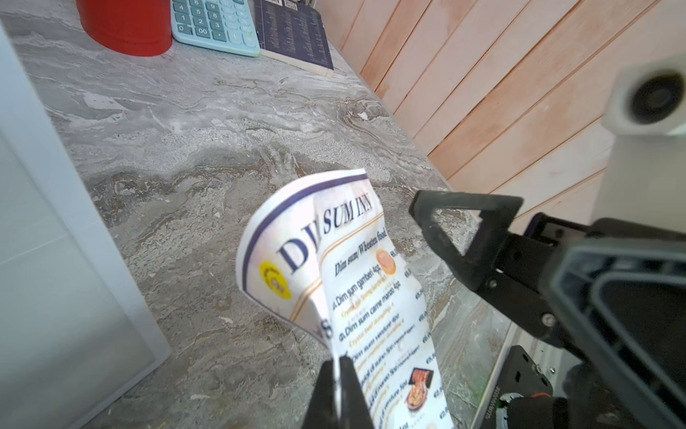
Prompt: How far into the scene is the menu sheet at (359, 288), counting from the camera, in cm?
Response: 12.7 centimeters.

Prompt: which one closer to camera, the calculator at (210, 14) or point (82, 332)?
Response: Point (82, 332).

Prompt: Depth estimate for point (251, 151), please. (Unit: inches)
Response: 12.9 inches.

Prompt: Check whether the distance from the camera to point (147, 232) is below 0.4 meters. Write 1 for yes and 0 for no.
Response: 1

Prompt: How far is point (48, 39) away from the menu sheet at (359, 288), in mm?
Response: 409 millimeters.

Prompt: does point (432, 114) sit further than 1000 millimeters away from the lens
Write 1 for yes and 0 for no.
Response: 0

